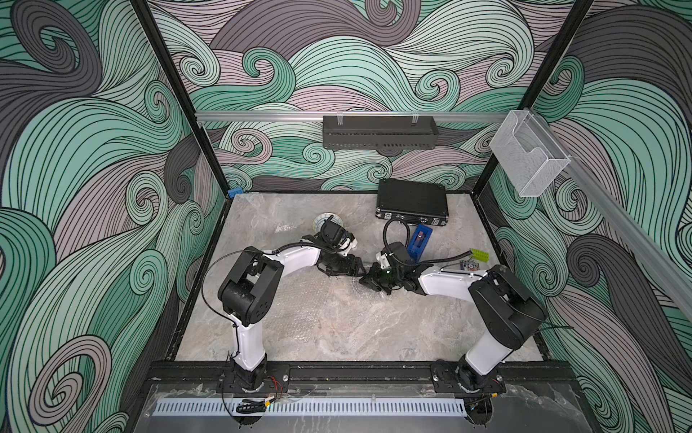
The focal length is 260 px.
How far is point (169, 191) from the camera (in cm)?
87.1
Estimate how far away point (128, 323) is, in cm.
69.8
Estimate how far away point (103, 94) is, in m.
0.628
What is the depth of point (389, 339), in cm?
81.6
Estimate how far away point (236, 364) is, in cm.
63.8
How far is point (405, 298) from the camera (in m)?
0.908
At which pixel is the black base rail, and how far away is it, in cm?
(559, 371), 76.8 cm
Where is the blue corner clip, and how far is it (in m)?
(231, 193), 1.244 m
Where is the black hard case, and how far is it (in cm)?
(394, 197), 116.2 cm
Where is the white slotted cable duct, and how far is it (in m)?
(161, 407), 0.708 m
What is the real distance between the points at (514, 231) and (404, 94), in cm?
67.5
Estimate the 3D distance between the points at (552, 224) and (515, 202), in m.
0.193
